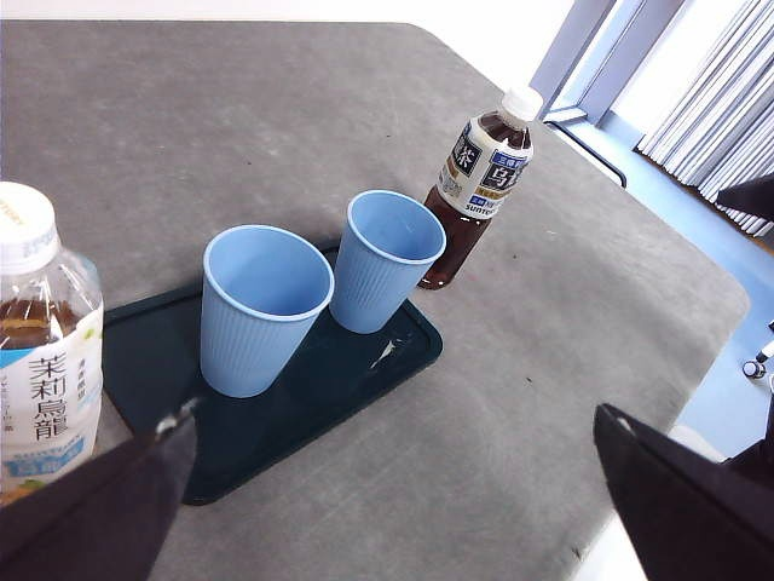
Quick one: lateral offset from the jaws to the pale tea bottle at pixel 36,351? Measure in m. left by 0.132 m
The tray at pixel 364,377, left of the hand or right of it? left
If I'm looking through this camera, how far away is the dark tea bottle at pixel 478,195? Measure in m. approximately 0.486 m
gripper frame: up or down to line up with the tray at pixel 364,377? down
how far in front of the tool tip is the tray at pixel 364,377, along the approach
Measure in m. approximately 0.302 m
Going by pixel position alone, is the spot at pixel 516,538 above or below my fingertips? below
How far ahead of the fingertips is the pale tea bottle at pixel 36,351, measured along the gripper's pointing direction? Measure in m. approximately 0.077 m
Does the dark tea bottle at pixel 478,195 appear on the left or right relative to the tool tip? right
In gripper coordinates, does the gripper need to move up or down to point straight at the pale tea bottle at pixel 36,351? down
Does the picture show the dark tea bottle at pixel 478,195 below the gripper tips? no
